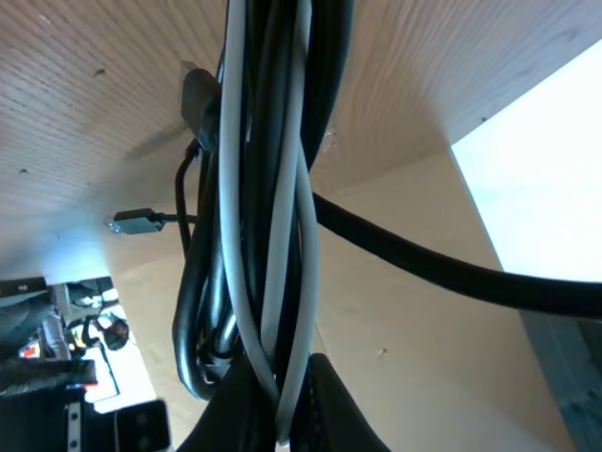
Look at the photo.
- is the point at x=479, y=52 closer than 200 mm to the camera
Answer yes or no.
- No
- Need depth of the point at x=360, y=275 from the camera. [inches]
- 35.9 in
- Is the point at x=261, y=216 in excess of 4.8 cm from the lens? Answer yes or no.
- Yes
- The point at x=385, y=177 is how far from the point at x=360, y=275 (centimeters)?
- 22.6 cm
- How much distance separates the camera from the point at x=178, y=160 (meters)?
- 0.307 m
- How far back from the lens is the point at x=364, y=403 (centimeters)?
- 90.1 cm
